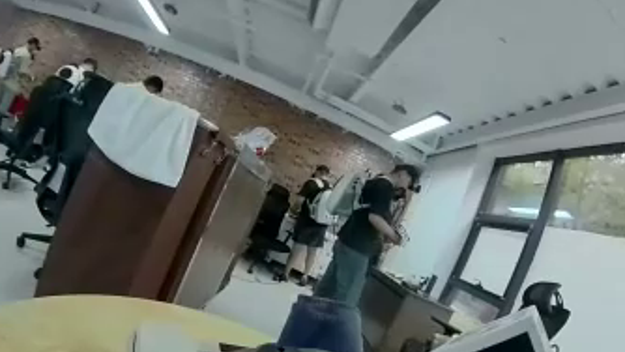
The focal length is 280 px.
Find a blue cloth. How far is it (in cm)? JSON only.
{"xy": [319, 324], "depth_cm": 21.7}
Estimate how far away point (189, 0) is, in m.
3.10
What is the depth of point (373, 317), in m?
2.19
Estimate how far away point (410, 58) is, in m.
2.60
